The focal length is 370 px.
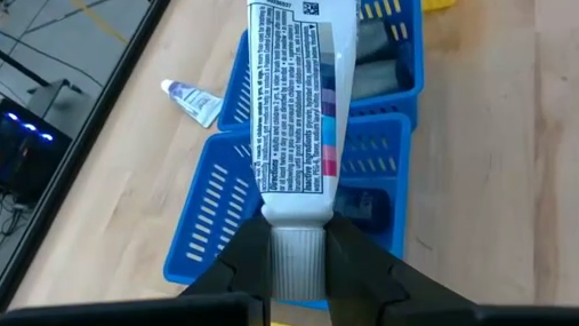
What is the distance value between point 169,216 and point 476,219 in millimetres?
256

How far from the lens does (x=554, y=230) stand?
0.672ft

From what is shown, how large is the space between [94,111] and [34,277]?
0.23m

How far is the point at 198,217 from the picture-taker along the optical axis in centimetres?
26.3

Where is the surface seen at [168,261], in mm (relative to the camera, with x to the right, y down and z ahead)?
(-81, 65, 240)

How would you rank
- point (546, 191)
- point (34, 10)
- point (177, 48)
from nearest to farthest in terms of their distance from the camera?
point (546, 191), point (177, 48), point (34, 10)

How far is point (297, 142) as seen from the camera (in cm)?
9.3

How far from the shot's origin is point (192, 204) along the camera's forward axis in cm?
26.1

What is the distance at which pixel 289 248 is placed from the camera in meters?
0.09

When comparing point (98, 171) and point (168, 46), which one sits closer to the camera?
point (98, 171)

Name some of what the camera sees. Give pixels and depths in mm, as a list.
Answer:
- blue trays [385, 45]: 278 mm

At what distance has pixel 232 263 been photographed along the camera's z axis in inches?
2.89

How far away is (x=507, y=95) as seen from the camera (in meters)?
0.25

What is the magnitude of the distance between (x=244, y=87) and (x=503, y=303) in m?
0.23

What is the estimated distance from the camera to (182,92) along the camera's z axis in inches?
16.09

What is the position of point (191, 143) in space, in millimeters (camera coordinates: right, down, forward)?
(-104, -20, 385)

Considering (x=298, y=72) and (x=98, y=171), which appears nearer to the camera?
(x=298, y=72)
